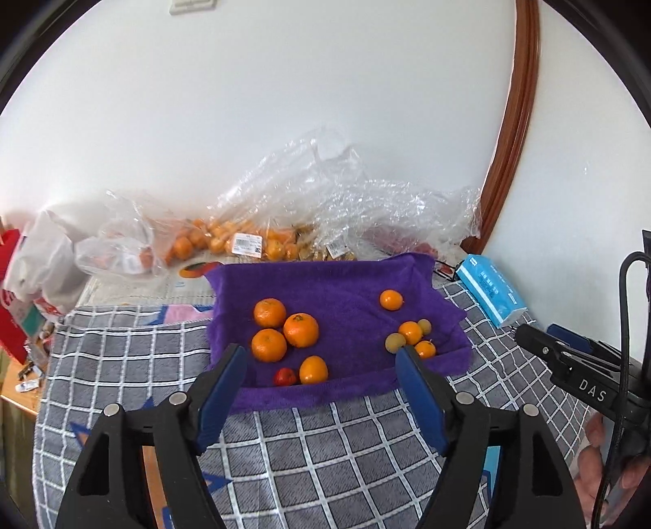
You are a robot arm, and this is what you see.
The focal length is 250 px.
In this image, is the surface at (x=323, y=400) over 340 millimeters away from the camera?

nope

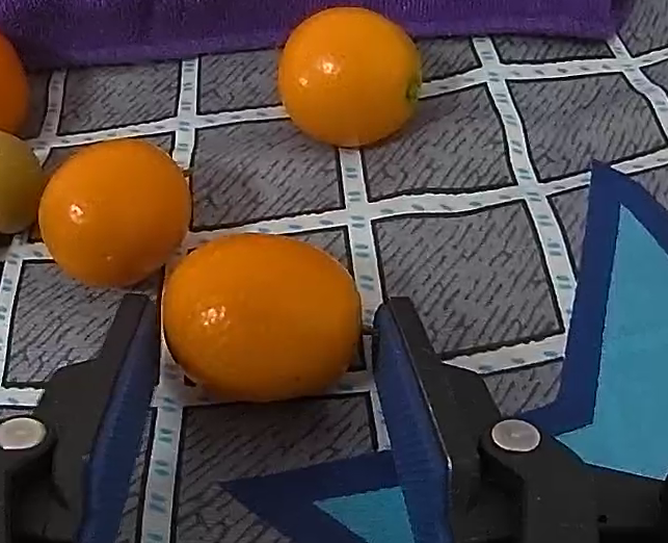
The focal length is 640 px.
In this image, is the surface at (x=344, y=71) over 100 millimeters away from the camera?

yep

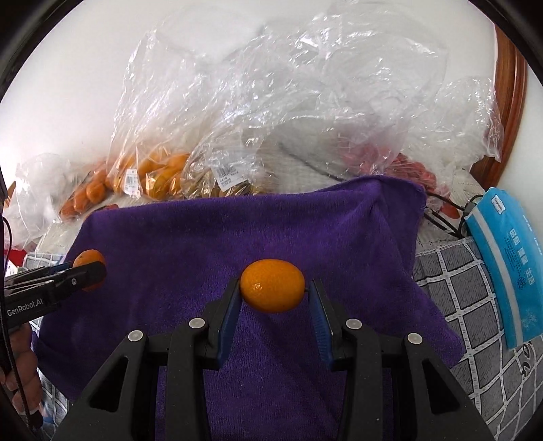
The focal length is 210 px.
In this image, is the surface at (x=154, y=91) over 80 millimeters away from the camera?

yep

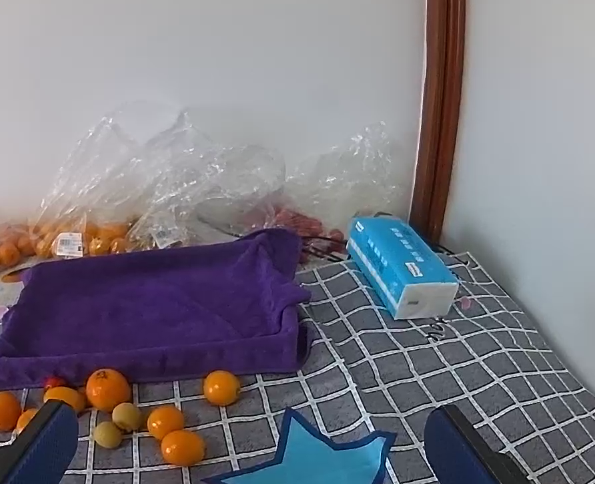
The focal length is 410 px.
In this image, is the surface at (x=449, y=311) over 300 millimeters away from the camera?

yep

